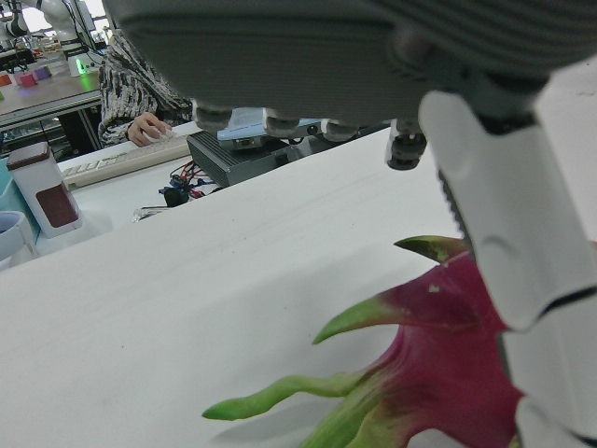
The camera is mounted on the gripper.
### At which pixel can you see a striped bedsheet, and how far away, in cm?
I'd need a view that shows the striped bedsheet, and this one doesn't.

### At which pixel can you see the fruit, and how far away, in cm?
[438, 374], 18.7 centimeters

